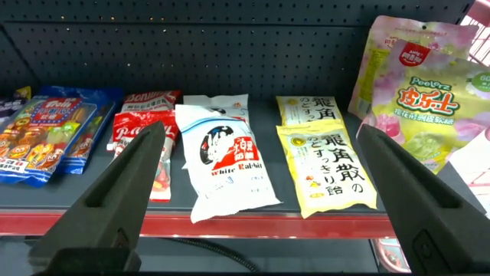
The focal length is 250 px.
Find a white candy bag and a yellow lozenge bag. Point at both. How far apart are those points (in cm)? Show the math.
White candy bag: pixel (226, 153), depth ≈ 35.6 cm
Yellow lozenge bag: pixel (325, 165), depth ≈ 36.8 cm
Gap in the image plane ≈ 14.6 cm
Depth gap = 36.8 − 35.6 = 1.2 cm
Distance = √(gap in the image plane² + depth gap²) = √(14.6² + 1.2²) = 14.6 cm
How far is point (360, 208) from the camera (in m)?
0.338
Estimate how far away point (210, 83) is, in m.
0.488
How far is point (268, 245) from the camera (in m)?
0.633
